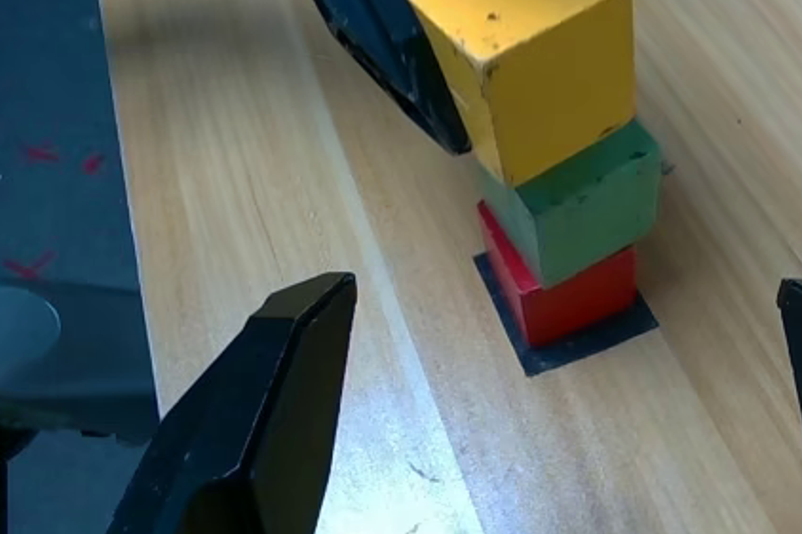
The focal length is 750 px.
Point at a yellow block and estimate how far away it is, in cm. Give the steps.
Location: (525, 18)
Endpoints: (446, 81), (631, 2)
Size in the image = √((631 - 446)² + (81 - 2)²) = 201 px
True size ≈ 4.4 cm
Distance from the camera = focal length · true size / size in the image = 750 · 4.4 / 201 = 16.4 cm
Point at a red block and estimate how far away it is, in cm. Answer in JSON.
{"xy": [555, 312], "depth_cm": 24.4}
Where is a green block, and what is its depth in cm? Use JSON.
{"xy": [593, 204], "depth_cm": 20.3}
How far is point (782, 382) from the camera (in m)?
0.243
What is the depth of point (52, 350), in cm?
44.0
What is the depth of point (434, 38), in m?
0.165
